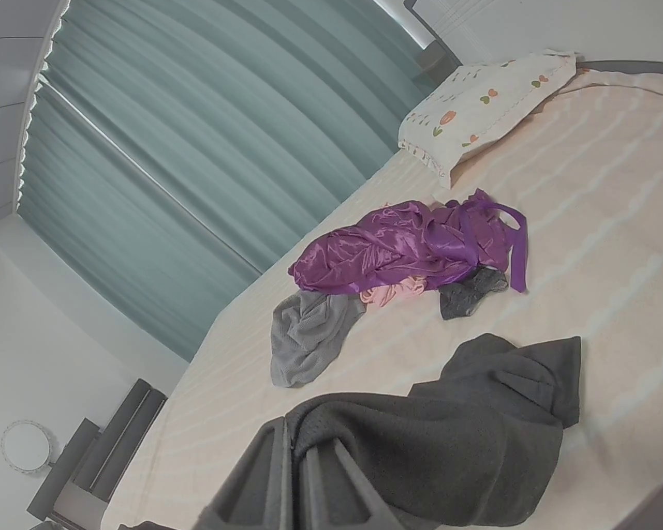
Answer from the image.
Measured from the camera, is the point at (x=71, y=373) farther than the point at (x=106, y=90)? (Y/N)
Y

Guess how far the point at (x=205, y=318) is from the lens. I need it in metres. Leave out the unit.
2.19

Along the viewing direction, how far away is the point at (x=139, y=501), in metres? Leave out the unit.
0.49

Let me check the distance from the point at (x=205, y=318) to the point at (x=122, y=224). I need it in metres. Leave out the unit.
1.09

